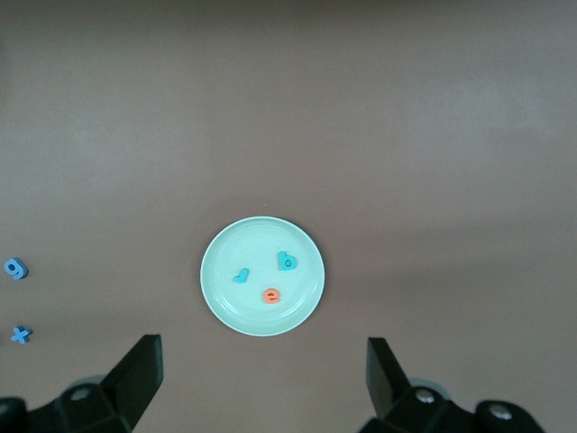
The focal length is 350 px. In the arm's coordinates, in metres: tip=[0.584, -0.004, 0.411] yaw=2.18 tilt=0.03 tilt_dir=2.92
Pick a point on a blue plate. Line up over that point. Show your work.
Blue plate: at (263, 268)
Where the gripper would land: (276, 231)
Gap right in the picture ≈ -0.021 m
Gap up in the picture ≈ -0.062 m
Picture right, in the arm's axes = (cos(yaw), sin(yaw)) = (cos(2.18), sin(2.18)) = (-0.572, 0.820)
Picture up, in the arm's axes = (-sin(yaw), cos(yaw)) = (-0.820, -0.572)
Move = gap right · picture right + gap up · picture up = -0.021 · (-0.572, 0.820) + (-0.062) · (-0.820, -0.572) = (0.063, 0.018) m
Goal = tip + move = (0.584, -0.004) + (0.063, 0.018) = (0.647, 0.014) m
Distance to move = √(0.063² + 0.018²) = 0.066 m
Lined up already (within 0.02 m)? 0.066 ≥ 0.02, so no
